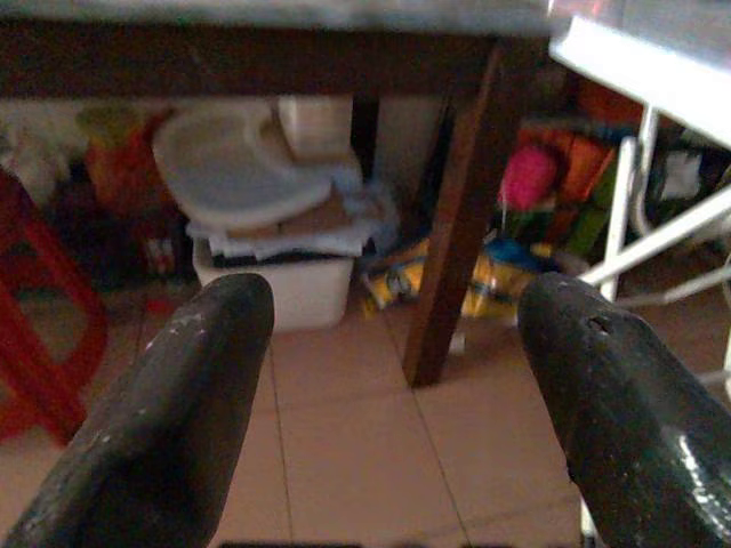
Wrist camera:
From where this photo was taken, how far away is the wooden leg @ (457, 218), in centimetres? ~63.5cm.
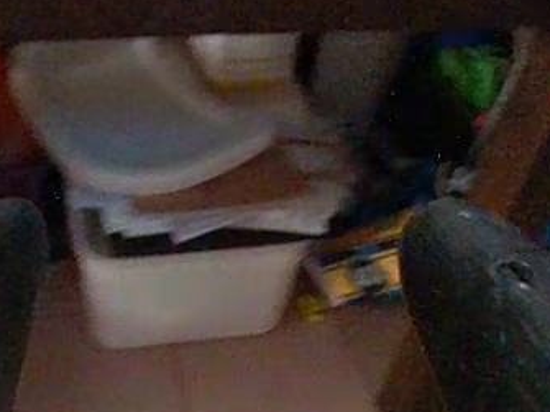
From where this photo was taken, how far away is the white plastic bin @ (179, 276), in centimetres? ~86.4cm.
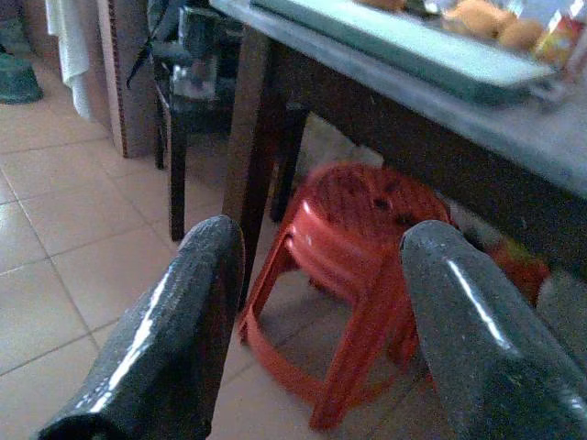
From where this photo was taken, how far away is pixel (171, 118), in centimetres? ~86.3cm.
